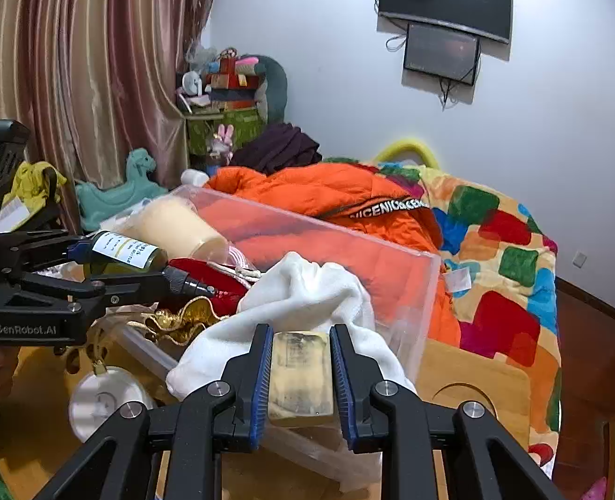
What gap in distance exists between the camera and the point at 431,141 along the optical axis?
147.5 cm

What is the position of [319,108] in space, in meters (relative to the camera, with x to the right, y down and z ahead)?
(0.083, -0.905, 1.695)

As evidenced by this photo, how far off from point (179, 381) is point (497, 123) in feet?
5.675

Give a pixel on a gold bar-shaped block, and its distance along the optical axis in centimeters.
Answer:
[301, 376], 9.4 centimeters

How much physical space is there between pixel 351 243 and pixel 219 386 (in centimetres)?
16.9

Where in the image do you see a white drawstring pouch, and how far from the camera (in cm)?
(303, 294), 12.1 cm

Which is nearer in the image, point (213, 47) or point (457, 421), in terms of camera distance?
point (457, 421)

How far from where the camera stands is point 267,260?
0.898ft

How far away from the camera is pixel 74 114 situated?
3.669 ft

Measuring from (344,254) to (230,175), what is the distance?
333 millimetres

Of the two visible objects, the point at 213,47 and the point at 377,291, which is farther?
the point at 213,47

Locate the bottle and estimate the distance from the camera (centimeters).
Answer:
[126, 252], 15.9 centimeters

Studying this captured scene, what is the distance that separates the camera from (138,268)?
0.511 feet

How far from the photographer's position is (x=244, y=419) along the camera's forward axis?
6.5 cm

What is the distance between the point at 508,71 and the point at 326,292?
169.7 centimetres

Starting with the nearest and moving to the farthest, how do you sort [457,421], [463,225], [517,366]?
[457,421] → [517,366] → [463,225]

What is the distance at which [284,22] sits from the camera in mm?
1465

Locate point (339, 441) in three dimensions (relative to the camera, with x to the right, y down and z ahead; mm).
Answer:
(14, 80, 102)

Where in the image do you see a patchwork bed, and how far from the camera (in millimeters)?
(500, 242), 606 millimeters

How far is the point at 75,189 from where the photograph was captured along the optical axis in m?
1.259

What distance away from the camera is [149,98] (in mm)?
1478
